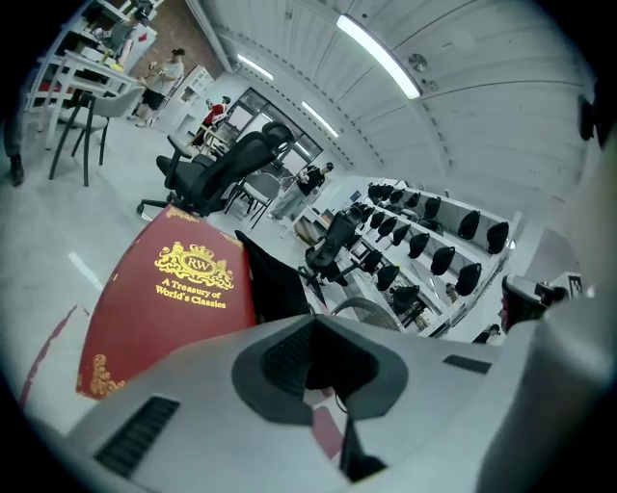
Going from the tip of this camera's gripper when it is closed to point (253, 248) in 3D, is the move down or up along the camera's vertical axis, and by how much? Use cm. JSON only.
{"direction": "up", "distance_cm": 4.3}

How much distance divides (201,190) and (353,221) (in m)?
1.30

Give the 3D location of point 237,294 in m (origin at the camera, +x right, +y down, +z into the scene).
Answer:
(-0.108, 0.072, 0.191)

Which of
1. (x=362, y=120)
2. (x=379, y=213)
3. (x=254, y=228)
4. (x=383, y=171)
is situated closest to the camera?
(x=379, y=213)

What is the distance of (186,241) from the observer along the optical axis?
18.1cm

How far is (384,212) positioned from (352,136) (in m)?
2.57

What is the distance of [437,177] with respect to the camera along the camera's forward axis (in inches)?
81.20

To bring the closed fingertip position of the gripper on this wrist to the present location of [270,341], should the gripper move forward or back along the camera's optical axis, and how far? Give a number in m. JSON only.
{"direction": "back", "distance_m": 0.040}

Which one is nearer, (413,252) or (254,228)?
(413,252)

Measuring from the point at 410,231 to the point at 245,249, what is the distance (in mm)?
1734

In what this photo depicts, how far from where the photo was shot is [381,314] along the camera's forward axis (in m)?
1.02

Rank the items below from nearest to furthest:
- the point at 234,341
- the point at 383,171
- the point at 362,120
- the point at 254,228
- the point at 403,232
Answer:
1. the point at 234,341
2. the point at 403,232
3. the point at 254,228
4. the point at 362,120
5. the point at 383,171

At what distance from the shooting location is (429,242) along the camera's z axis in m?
1.22

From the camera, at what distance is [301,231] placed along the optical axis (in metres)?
3.79

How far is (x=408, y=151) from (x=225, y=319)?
3.47 meters

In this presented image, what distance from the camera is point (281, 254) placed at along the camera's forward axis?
2133 millimetres

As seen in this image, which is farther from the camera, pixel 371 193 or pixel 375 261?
pixel 371 193

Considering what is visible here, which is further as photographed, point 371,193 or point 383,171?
point 383,171

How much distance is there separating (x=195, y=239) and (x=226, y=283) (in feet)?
0.30

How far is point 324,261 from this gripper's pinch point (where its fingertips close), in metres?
1.43

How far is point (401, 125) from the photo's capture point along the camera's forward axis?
1828 millimetres

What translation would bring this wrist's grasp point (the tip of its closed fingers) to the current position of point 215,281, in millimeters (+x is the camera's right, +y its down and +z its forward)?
(-143, -1, 68)

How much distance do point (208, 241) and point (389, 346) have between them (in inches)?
10.85

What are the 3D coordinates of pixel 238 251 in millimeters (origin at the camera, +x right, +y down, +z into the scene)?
(-142, 14, 263)

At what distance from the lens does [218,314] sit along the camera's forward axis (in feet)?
0.48

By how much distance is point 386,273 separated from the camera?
3.862 ft

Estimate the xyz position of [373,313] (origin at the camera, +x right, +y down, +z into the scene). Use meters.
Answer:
(0.492, 0.555, 1.049)
